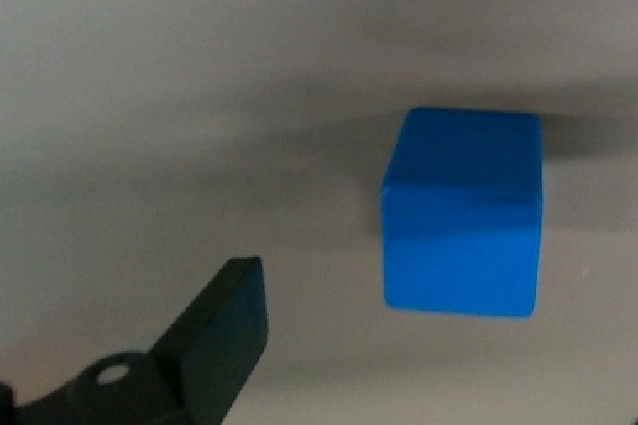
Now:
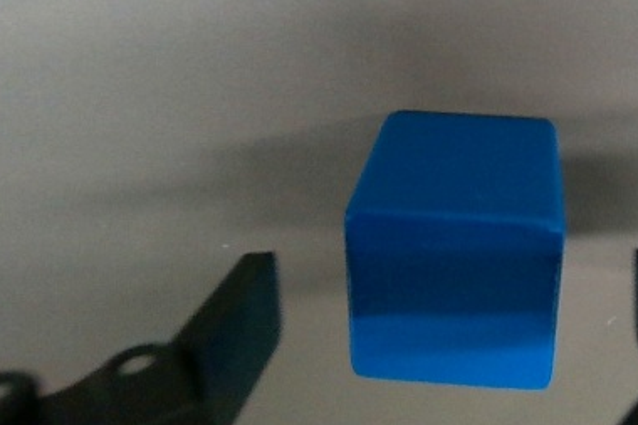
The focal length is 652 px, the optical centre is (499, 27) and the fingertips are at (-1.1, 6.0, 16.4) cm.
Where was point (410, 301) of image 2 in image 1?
[429, 253]
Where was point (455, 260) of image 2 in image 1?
[462, 223]
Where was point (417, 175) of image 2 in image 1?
[434, 158]
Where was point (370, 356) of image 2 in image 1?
[399, 293]
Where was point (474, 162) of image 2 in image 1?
[477, 149]
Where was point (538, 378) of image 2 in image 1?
[524, 308]
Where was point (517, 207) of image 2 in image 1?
[509, 184]
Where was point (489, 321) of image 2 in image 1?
[487, 268]
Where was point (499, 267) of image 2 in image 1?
[495, 229]
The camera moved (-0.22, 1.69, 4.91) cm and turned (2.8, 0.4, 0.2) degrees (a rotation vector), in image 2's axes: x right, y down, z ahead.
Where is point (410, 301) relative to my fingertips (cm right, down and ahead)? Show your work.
In image 1: (429, 253)
Lens distortion: small
Corrected for the turn = (429, 253) rotated by (-2.8, -0.4, -0.2) degrees = (424, 290)
Disparity in x = 424 - 410 = 14 px
Pixels from centre = 424 - 499 = -75 px
Depth = (focal length * move right - pixels from centre * move ahead) / disparity = (652 * (-0.22) - (-75) * 4.91) / 14 = (-143.44 - (-368.25)) / 14 = 224.81 / 14 = 16.1 cm
Right of the camera = (x - centre x) * depth / focal length = (410 - 499) * 16.1 / 652 = -2.2 cm
Down from the camera = (y - centre y) * depth / focal length = (301 - 27) * 16.1 / 652 = 6.8 cm
From the fingertips = (right, down, depth) - fingertips = (-2.2, 6.8, 16.1) - (-1.1, 6.0, 16.4) = (-1.1, 0.8, -0.3) cm
Between the fingers? yes
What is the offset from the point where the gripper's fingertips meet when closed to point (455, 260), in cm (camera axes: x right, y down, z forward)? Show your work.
In image 1: (462, 223)
Lens distortion: small
Corrected for the turn = (462, 223) rotated by (-2.8, -0.4, -0.2) degrees = (458, 259)
Disparity in x = 458 - 455 = 3 px, too small to triangulate
Depth by eye: about 14.9 cm
Right of the camera = (x - centre x) * depth / focal length = (455 - 499) * 14.9 / 652 = -1.0 cm
Down from the camera = (y - centre y) * depth / focal length = (260 - 27) * 14.9 / 652 = 5.3 cm
From the fingertips = (right, down, depth) - fingertips = (-1.0, 5.3, 14.9) - (-1.1, 6.0, 16.4) = (0.1, -0.7, -1.5) cm
Between the fingers? yes
